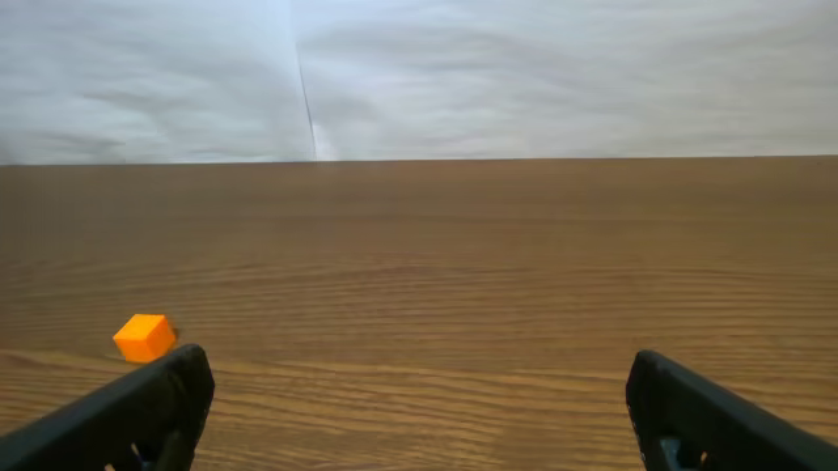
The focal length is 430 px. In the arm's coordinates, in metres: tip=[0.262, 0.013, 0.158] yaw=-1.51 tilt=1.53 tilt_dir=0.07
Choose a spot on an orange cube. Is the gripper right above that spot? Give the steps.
Orange cube: pixel (144, 339)
Going straight down, the gripper lands: below the image
Offset right in the image ≈ -0.218 m
Offset up in the image ≈ 0.163 m
Image right, in the arm's axes = (cos(yaw), sin(yaw)) = (cos(-1.51), sin(-1.51)) = (0.061, -0.998)
Image up, in the arm's axes = (-sin(yaw), cos(yaw)) = (0.998, 0.061)
Move = offset right × image right + offset up × image up = -0.218 × (0.061, -0.998) + 0.163 × (0.998, 0.061) = (0.149, 0.228) m
Goal = tip + move = (0.262, 0.013) + (0.149, 0.228) = (0.411, 0.241) m
Distance to move = √(0.149² + 0.228²) = 0.272 m
Lined up (within 0.02 m)? 0.272 ≥ 0.02, so no
